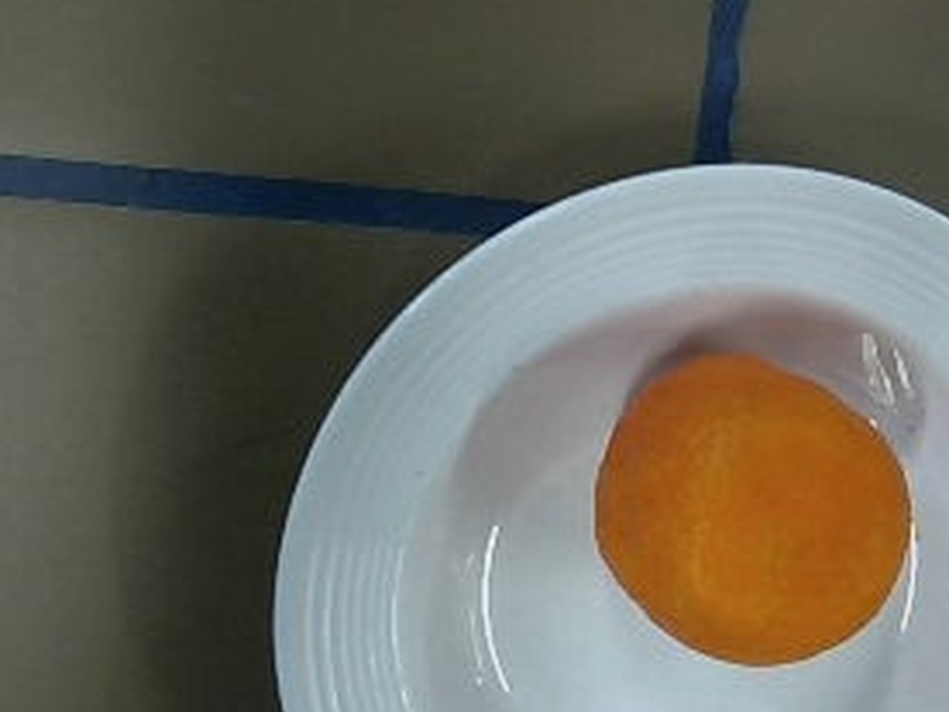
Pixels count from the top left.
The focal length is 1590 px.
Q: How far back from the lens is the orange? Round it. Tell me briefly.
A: Somewhere near 0.35 meters.
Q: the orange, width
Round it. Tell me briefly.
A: It's about 0.07 meters across.
